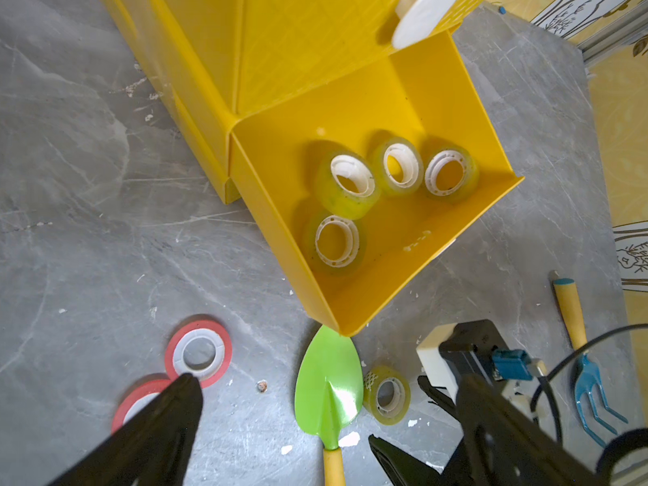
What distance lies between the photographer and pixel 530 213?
1.402 feet

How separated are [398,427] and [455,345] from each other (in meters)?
0.175

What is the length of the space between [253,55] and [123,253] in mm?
213

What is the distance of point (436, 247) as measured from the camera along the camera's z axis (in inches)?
6.98

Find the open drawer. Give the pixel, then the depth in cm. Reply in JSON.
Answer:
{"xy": [439, 93], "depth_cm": 23.1}

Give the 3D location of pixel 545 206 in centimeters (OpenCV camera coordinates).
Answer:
(36.5, -5.6, 44.4)

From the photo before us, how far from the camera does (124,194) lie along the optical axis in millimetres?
235

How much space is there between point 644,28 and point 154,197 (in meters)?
0.897

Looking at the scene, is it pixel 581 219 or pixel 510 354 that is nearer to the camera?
pixel 510 354

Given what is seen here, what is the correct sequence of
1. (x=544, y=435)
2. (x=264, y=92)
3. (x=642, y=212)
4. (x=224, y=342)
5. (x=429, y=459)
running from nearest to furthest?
(x=544, y=435), (x=264, y=92), (x=224, y=342), (x=429, y=459), (x=642, y=212)

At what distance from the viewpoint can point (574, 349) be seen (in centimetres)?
41.5

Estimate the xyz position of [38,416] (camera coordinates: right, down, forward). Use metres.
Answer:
(-0.206, 0.117, 0.200)

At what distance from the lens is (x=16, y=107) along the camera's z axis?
8.46 inches

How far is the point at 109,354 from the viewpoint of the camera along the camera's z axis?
0.716 feet

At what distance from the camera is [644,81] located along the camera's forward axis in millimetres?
527

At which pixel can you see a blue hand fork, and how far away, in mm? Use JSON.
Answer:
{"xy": [591, 386], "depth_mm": 417}

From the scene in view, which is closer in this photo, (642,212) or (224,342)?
(224,342)

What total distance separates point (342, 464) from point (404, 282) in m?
0.203

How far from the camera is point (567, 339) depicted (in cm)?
42.0
